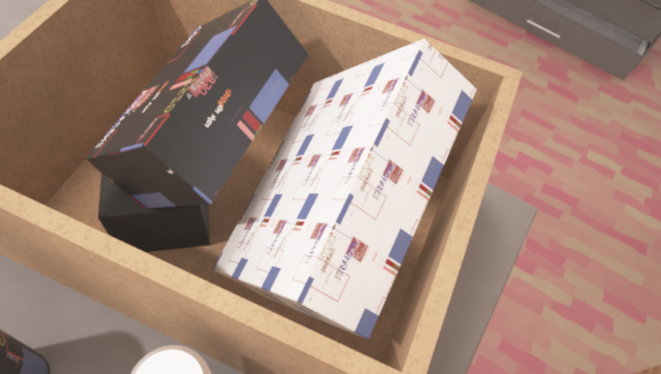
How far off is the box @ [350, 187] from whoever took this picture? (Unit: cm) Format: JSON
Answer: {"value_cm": 32.5}
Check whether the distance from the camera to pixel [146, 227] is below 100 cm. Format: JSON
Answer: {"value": true}
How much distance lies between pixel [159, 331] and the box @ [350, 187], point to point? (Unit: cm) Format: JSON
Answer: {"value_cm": 25.7}
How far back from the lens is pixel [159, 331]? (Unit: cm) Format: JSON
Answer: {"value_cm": 46.5}
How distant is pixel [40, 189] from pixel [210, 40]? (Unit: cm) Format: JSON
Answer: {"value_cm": 24.1}
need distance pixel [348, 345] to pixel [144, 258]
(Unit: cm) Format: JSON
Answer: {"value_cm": 22.6}
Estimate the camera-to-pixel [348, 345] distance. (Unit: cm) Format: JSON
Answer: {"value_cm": 47.4}
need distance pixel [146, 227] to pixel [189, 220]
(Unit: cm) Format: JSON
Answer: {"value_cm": 4.0}
